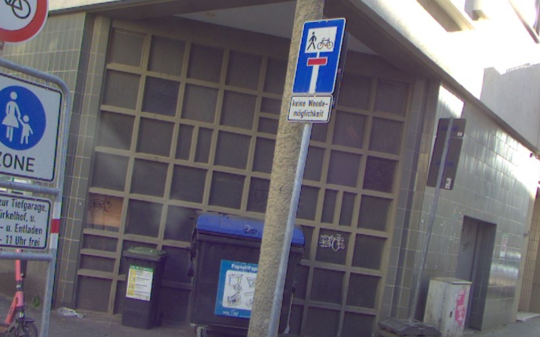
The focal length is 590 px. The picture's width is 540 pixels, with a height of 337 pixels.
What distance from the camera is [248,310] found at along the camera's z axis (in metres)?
6.47

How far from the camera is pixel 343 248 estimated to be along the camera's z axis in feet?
25.9

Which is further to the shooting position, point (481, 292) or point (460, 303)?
point (481, 292)

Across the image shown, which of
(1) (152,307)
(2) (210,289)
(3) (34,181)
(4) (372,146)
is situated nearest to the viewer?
(3) (34,181)

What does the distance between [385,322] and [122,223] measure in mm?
3555

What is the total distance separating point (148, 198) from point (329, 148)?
7.92ft

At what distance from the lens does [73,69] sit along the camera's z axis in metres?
7.38

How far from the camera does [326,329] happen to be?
25.6 ft

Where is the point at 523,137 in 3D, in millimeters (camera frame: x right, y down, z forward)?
(4697, -538, 11412)

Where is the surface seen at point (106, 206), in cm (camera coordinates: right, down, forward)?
(-209, 47, 747)

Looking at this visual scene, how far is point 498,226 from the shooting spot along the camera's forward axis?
36.3 ft

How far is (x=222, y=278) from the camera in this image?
644 cm

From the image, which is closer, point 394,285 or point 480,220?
point 394,285

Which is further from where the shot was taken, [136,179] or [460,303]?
[460,303]

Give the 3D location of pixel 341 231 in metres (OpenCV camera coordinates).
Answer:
(0.94, 0.80, 7.84)

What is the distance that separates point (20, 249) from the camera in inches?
138

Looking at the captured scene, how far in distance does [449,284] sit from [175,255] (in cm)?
367

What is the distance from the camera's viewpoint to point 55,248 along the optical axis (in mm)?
3738

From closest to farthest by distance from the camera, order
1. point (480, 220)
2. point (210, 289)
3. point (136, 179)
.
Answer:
point (210, 289)
point (136, 179)
point (480, 220)

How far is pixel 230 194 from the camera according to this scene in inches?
301

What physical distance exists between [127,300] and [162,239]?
898mm

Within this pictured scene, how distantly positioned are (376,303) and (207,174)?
9.29 feet

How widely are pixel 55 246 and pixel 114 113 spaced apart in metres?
3.86
